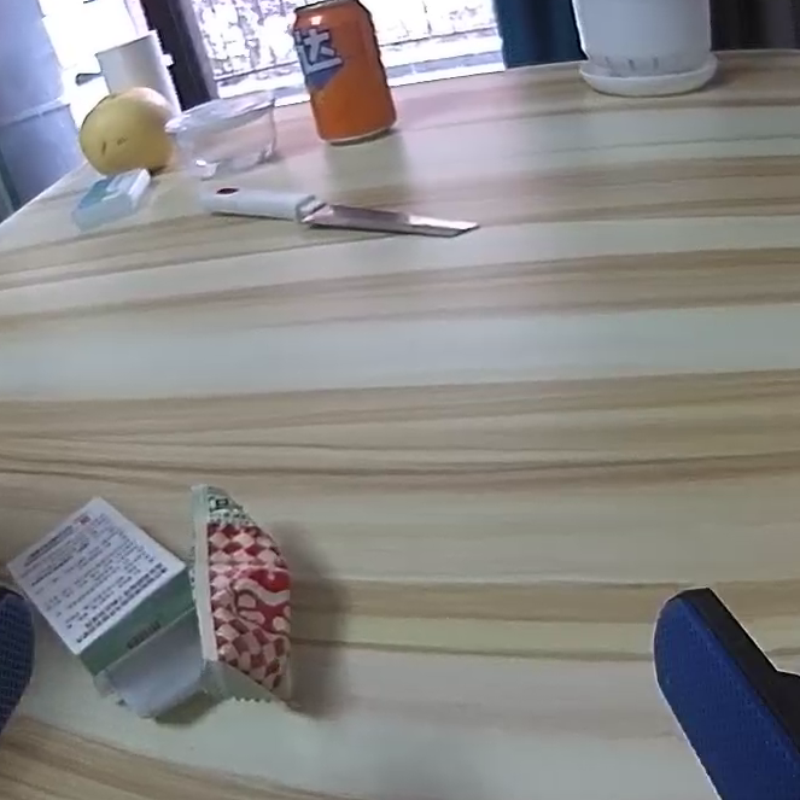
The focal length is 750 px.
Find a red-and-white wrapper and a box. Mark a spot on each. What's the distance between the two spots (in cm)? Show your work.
Red-and-white wrapper: at (251, 601), depth ≈ 17.1 cm
Box: at (100, 582), depth ≈ 19.6 cm
Gap in the image plane ≈ 4.7 cm
Depth gap = 19.6 − 17.1 = 2.5 cm
Straight-line distance = √(gap in the image plane² + depth gap²) = √(4.7² + 2.5²) = 5.3 cm
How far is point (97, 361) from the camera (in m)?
0.353
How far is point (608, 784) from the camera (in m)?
0.132
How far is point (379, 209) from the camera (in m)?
0.425
